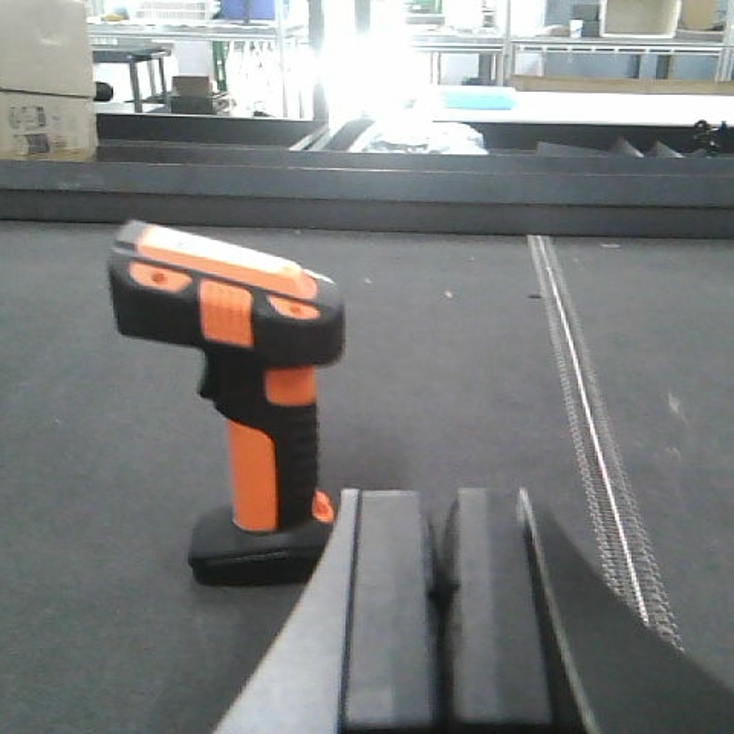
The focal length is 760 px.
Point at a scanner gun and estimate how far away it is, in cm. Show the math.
Location: (246, 404)
Edge pixels: (217, 241), (268, 559)
Size in the image = sqrt((268 - 217)**2 + (559 - 241)**2) = 322 px
Physical size ~ 16.3 cm
Depth = focal length * physical size / size in the image = 760 * 16.3 / 322 = 38.5 cm
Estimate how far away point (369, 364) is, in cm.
62.9
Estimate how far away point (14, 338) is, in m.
0.667
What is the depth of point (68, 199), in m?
0.968
